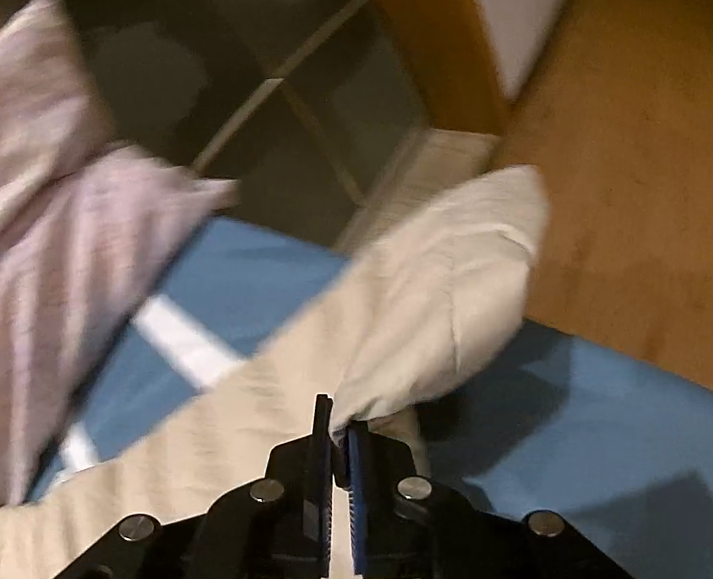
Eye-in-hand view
Question: Estimate how far from the lens point (90,366) is.
Answer: 11.2 inches.

Question: Point (627,558) and point (74,455): which of them is farther from the lens?
Answer: Point (74,455).

Question: what is distance of point (278,528) to the camera
Answer: 2.8 inches.

Question: Tell which is farther away: point (680,320) or point (664,377).
Answer: Point (680,320).

